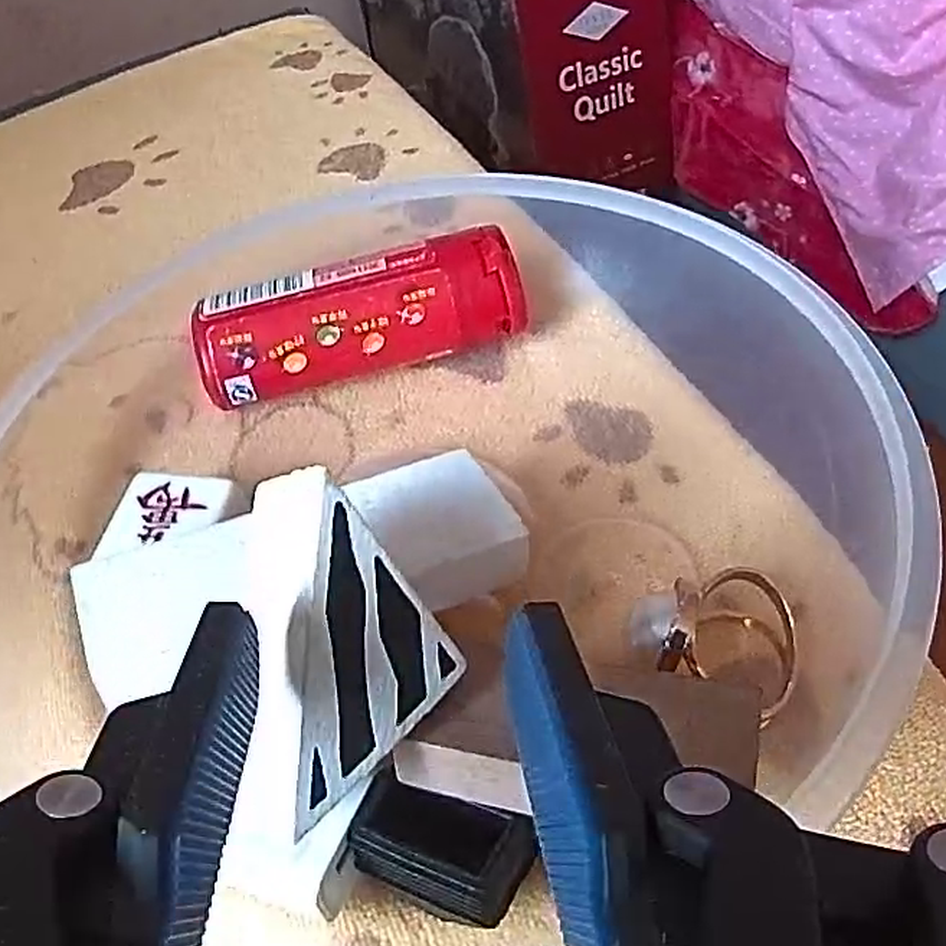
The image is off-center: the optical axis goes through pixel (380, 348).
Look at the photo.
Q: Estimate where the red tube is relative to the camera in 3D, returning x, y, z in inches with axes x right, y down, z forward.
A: (-0.3, -0.8, 9.2)
